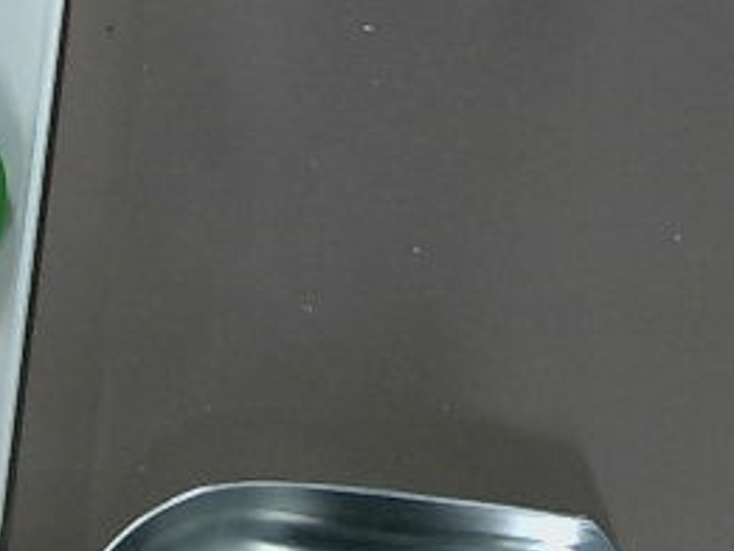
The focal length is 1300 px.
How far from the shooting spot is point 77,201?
1.192ft

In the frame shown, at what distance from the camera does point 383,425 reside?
13.98 inches

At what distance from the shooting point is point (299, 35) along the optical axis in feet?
1.188

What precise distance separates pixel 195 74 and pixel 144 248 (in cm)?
5.1

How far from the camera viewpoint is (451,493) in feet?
1.160

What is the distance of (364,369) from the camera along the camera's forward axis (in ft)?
1.167

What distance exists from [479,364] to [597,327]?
0.107ft

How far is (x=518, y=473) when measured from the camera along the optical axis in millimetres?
352

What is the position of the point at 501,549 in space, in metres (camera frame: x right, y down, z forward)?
(0.033, 0.069, 0.334)

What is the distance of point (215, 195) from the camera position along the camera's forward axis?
361 millimetres

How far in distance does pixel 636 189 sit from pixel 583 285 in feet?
0.097

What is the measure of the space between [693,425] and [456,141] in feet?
0.319

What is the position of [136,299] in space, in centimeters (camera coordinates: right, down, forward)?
(-6.4, 0.7, 36.1)

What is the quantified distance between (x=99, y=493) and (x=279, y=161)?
0.104 metres

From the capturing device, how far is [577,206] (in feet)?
1.164

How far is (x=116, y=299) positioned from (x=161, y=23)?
7.9 centimetres

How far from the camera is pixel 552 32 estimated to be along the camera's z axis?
1.174 ft

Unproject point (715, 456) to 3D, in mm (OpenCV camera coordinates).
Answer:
(90, 47, 349)
